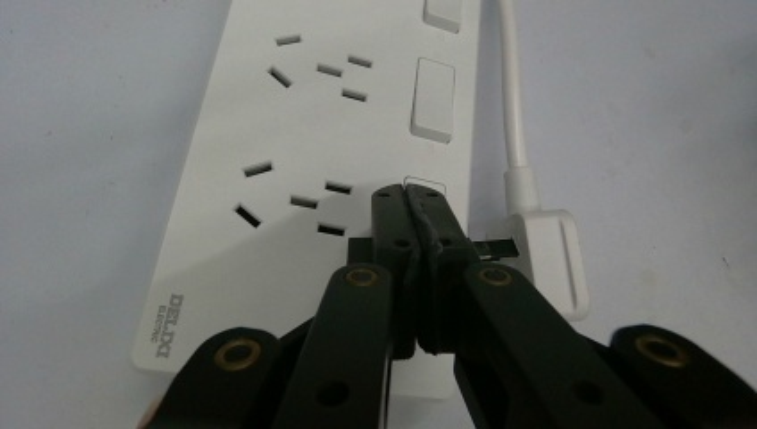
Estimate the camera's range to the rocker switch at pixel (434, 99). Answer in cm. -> 12.8 centimeters
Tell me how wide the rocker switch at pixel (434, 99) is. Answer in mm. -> 13 millimeters
